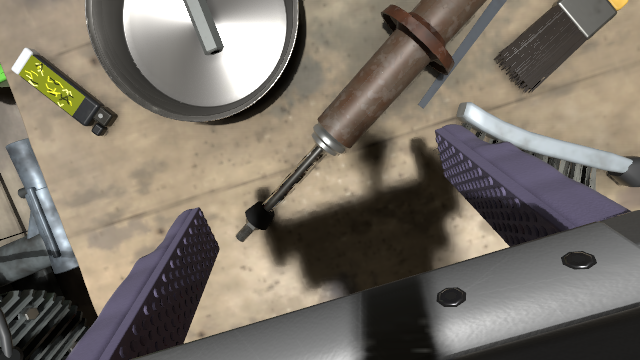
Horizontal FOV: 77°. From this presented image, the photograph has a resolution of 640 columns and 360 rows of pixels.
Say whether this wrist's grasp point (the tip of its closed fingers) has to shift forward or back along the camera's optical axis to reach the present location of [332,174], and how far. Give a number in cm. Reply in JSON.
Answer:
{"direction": "forward", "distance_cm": 14.9}

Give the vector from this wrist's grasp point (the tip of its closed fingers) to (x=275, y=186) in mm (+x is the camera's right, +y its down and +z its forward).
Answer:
(-38, 0, 152)

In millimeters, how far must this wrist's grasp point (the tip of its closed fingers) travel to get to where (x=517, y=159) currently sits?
86

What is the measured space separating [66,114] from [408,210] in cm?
29.6

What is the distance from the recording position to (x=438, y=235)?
1.113 ft

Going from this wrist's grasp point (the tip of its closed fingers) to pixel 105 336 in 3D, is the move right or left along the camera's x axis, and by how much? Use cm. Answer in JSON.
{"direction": "left", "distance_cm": 5.9}

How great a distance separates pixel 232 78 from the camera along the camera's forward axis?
0.31m

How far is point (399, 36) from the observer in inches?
10.84

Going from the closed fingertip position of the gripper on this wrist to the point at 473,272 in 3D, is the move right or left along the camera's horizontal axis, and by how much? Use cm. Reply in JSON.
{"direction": "right", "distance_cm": 2.5}

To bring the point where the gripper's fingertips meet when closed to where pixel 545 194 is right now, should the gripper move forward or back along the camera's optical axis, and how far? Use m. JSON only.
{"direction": "back", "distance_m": 0.084}

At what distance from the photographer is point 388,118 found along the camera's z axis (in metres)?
0.33

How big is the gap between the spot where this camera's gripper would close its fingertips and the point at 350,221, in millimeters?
159

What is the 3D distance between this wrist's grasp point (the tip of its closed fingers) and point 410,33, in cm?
14.6

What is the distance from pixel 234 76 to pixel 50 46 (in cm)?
15.5

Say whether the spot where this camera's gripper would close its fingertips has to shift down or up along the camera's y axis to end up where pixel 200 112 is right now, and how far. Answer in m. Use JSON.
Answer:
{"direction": "up", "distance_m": 0.056}

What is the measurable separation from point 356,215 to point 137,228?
0.620 ft

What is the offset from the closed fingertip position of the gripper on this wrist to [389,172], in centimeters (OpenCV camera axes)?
(5.6, -1.2, 14.7)

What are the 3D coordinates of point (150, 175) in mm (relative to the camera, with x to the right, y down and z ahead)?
(-143, -4, 340)

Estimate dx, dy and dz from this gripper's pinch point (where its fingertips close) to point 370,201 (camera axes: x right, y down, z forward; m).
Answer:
(0.041, 0.012, 0.151)

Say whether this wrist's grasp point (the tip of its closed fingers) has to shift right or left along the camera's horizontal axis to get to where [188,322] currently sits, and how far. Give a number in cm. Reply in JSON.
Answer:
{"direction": "left", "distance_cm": 4.8}
